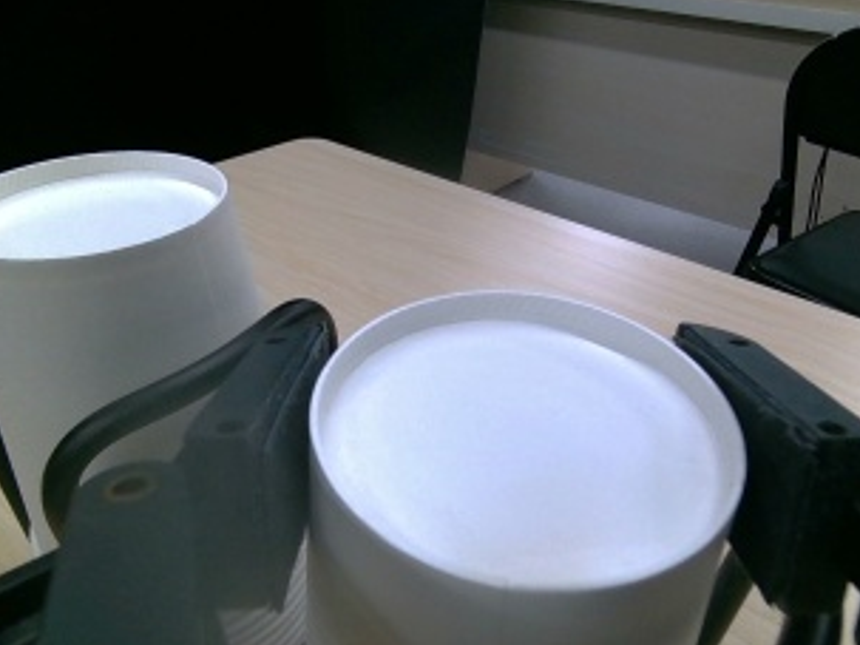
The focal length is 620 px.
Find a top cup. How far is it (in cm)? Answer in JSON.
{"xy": [526, 473], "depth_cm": 7.6}
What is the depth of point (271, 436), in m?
0.073
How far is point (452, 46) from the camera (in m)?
1.303
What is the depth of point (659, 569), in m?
0.063
